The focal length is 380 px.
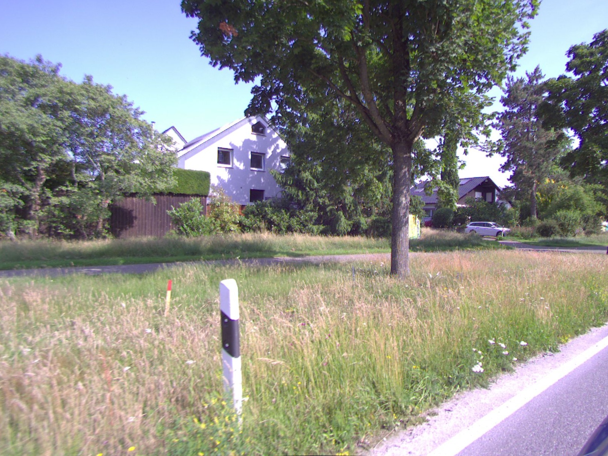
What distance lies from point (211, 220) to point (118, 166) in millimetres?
5229

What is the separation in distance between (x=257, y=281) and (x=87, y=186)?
1276 centimetres

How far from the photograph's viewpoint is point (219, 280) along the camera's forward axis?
23.8ft

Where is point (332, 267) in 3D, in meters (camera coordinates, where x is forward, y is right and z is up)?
(8.80, 0.68, -0.89)

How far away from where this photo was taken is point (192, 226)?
18.1 metres

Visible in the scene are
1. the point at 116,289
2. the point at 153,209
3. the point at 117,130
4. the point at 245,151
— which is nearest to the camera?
the point at 116,289

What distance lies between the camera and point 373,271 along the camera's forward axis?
26.8ft

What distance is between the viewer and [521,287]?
657 cm

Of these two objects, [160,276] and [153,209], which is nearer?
[160,276]

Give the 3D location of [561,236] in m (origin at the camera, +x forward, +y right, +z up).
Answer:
(24.60, 17.31, -0.59)

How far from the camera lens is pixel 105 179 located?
14.5 meters

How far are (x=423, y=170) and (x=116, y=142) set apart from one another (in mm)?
15400

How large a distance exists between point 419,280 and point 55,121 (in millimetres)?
14145

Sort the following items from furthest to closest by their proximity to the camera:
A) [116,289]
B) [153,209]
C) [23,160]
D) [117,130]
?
1. [153,209]
2. [117,130]
3. [23,160]
4. [116,289]

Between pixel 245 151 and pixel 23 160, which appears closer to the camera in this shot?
pixel 23 160

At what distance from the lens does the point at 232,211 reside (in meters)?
19.8

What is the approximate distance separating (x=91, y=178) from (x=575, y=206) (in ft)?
111

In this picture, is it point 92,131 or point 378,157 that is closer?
point 378,157

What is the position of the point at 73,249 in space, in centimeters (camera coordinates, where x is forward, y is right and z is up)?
(1203, -713, -64)

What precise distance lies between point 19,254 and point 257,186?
1856cm

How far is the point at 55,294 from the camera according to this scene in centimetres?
568

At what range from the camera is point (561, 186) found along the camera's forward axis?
35657 mm

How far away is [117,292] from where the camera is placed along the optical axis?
6.43m
